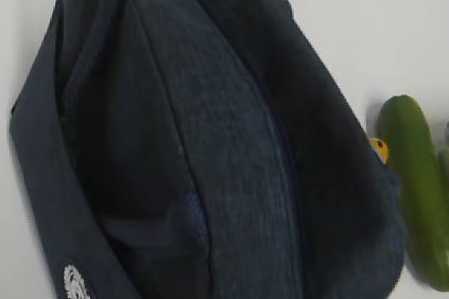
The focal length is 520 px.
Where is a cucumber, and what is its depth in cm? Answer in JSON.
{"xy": [433, 241], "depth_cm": 38.3}
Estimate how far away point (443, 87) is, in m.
0.493
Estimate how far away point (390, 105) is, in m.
0.442
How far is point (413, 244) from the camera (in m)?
0.391
